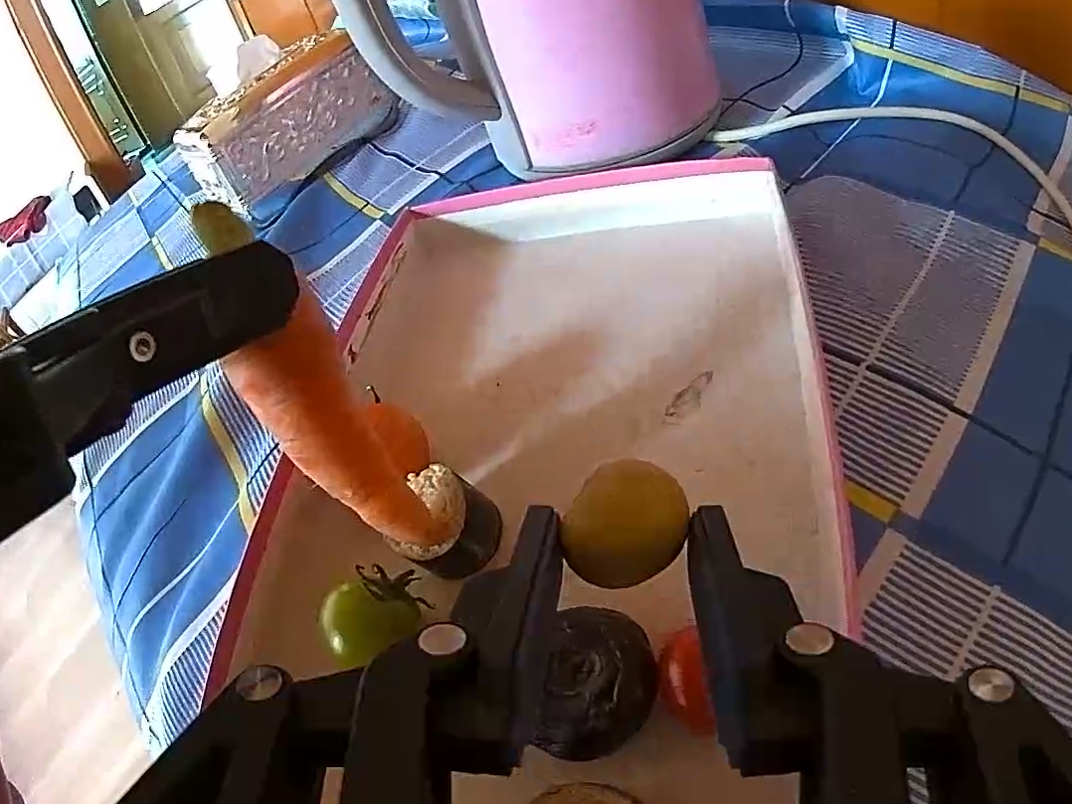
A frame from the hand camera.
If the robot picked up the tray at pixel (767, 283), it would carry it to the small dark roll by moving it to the left in the frame.
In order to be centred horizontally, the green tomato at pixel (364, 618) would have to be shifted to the right.
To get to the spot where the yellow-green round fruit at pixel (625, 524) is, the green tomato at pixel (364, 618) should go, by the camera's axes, 7 centimetres to the right, 4 centimetres up and 4 centimetres back.
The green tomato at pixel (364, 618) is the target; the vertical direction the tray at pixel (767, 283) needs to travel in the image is down.
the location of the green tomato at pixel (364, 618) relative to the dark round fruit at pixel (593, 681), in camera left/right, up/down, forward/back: 7 centimetres to the left, 1 centimetre up and 1 centimetre forward
